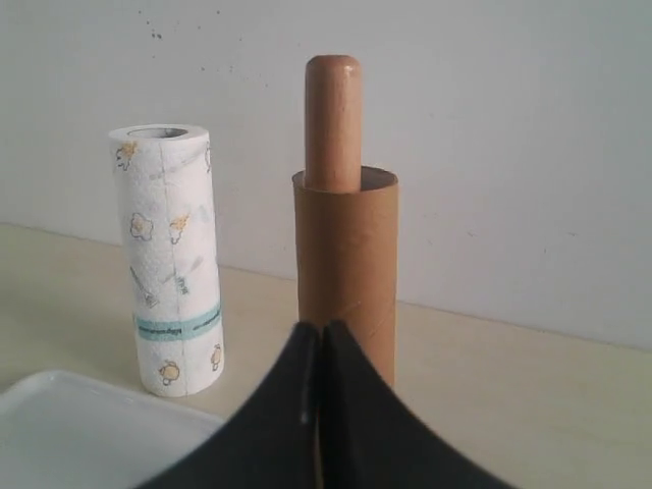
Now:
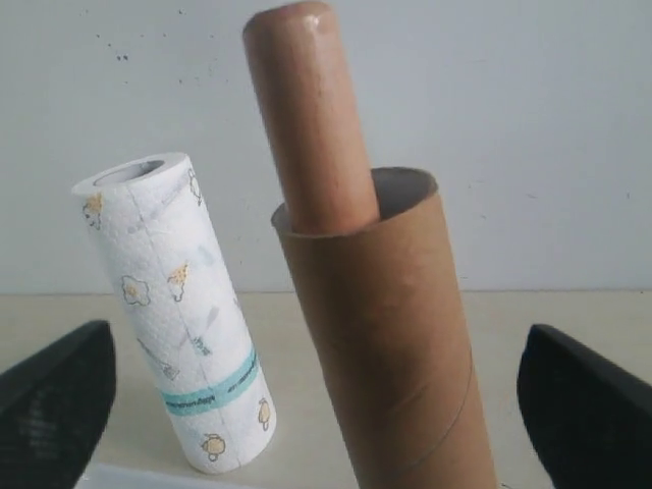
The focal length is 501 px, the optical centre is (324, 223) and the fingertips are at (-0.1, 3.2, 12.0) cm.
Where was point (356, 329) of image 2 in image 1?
[331, 253]
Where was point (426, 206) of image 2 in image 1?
[388, 190]
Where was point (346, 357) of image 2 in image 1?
[321, 270]
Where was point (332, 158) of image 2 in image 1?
[341, 147]
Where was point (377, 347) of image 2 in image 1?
[340, 268]
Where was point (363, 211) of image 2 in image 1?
[351, 183]
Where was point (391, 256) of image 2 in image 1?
[362, 213]
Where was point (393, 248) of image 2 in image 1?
[364, 208]
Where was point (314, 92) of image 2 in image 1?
[340, 107]
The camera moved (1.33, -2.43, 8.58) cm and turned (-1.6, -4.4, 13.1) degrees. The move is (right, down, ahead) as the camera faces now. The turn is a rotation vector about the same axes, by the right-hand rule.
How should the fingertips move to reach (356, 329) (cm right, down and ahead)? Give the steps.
Match in image 1: (331, 253)
Lens distortion: small
Without the rotation = (331, 253) rotated by (1.6, 4.4, -13.1) degrees = (374, 232)
Parallax in y = 232 - 329 = -97 px
Pixels from centre = 232 - 223 = 9 px
Depth = (focal length * move down - pixels from centre * move ahead) / parallax = (501 * (-2.43) - 9 * 8.58) / (-97) = (-1217.43 - 77.22) / (-97) = -1294.65 / (-97) = 13.3 cm
Right of the camera = (x - centre x) * depth / focal length = (356 - 324) * 13.3 / 501 = 0.8 cm
Down from the camera = (y - centre y) * depth / focal length = (329 - 223) * 13.3 / 501 = 2.8 cm
Offset = (right, down, depth) - fingertips = (0.8, 2.8, 13.3) - (-0.1, 3.2, 12.0) = (0.9, -0.4, 1.3) cm
Would closing now pinch that exact spot? maybe
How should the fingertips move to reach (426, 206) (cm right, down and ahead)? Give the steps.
Match in image 1: (388, 190)
Lens distortion: small
Without the rotation = (388, 190) rotated by (1.6, 4.4, -13.1) degrees = (417, 157)
Parallax in y = 157 - 206 = -49 px
Pixels from centre = 157 - 223 = -66 px
Depth = (focal length * move down - pixels from centre * move ahead) / parallax = (501 * (-2.43) - (-66) * 8.58) / (-49) = (-1217.43 - (-566.28)) / (-49) = -651.15 / (-49) = 13.3 cm
Right of the camera = (x - centre x) * depth / focal length = (426 - 324) * 13.3 / 501 = 2.7 cm
Down from the camera = (y - centre y) * depth / focal length = (206 - 223) * 13.3 / 501 = -0.5 cm
Offset = (right, down, depth) - fingertips = (2.7, -0.5, 13.3) - (-0.1, 3.2, 12.0) = (2.8, -3.7, 1.3) cm
Would closing now pinch that exact spot? no
